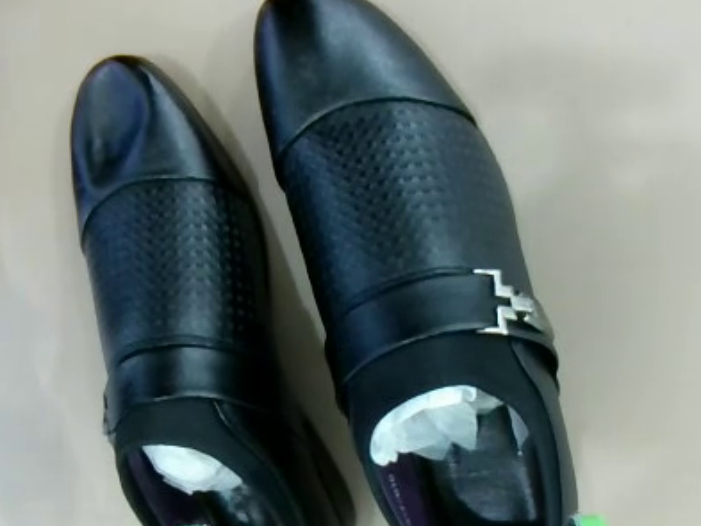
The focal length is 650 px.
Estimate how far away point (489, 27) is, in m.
0.256
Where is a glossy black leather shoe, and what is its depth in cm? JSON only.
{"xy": [216, 450], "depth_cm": 22.9}
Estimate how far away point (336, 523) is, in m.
0.288
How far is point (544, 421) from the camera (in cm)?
22.6
